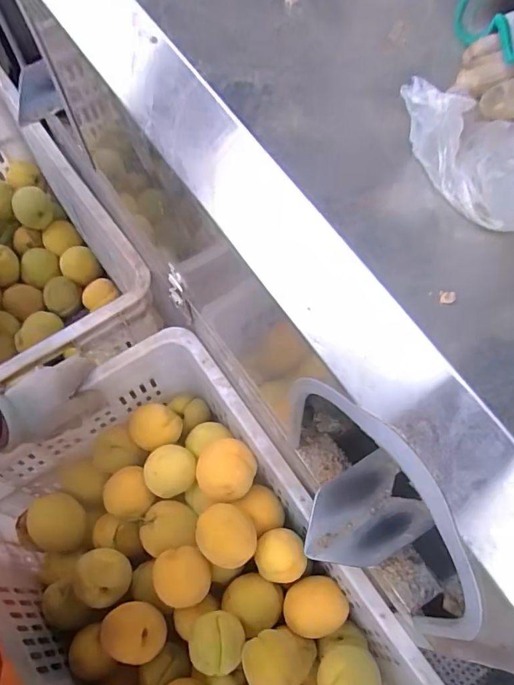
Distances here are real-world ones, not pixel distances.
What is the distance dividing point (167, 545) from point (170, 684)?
0.531 feet

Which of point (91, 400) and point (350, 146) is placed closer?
point (350, 146)

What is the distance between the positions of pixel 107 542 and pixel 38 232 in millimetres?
612

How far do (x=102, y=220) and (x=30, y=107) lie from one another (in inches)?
5.46

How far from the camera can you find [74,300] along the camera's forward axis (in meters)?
0.908

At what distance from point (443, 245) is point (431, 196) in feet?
0.103

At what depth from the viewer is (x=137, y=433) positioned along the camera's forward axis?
610 millimetres

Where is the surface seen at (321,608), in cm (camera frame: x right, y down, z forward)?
(7.5, 31.9, 49.8)

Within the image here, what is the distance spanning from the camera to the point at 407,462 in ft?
0.780

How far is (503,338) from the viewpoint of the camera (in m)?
0.239

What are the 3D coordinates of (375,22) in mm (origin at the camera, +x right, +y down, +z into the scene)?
(74, -185, 358)

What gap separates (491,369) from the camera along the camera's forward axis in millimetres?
229

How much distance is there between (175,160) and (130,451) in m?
0.391

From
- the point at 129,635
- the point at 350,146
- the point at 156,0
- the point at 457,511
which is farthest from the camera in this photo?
the point at 129,635

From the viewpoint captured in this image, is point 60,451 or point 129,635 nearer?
point 129,635

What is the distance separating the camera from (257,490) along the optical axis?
1.900 feet

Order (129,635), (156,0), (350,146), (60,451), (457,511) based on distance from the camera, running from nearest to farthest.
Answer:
(457,511)
(350,146)
(156,0)
(129,635)
(60,451)

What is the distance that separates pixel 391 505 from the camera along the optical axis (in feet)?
1.347

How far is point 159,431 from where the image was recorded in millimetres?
603

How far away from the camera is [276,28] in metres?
0.360

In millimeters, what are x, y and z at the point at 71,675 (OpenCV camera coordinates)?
(-225, 403, 494)

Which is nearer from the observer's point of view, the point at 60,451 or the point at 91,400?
the point at 91,400

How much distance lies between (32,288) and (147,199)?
27.0 centimetres
